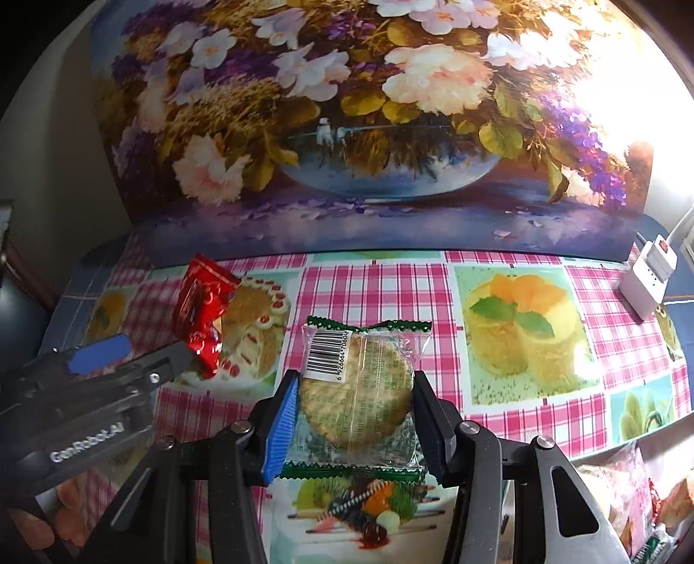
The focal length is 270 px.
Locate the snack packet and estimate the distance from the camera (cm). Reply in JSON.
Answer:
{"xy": [202, 313], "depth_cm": 16.8}

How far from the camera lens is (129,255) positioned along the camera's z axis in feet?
1.07

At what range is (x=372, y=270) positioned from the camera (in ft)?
0.73

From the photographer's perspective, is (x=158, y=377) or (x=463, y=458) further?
(x=158, y=377)

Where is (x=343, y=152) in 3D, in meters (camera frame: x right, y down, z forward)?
(-0.006, -0.115, 0.177)

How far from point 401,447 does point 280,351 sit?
12.5cm

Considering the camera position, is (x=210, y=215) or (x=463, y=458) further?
(x=210, y=215)

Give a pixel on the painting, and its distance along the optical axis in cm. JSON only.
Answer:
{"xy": [347, 130], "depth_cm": 16.5}

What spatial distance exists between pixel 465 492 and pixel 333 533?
12.3 centimetres

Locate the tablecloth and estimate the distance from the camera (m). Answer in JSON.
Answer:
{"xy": [499, 278], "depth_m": 0.198}

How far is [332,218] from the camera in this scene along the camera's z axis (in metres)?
0.22

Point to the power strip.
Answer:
(649, 276)

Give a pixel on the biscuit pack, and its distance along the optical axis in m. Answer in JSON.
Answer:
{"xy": [360, 391], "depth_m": 0.103}

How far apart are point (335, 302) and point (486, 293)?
121 mm

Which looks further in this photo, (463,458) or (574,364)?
(574,364)

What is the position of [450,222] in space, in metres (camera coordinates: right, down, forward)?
(0.082, -0.069, 0.203)

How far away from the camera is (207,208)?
22.1 centimetres

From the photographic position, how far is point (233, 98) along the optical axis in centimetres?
14.8

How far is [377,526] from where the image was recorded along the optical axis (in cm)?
11.8

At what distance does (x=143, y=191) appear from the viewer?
20.9 centimetres

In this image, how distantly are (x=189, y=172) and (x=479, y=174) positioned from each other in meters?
0.25

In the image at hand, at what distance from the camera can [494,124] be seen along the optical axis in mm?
141
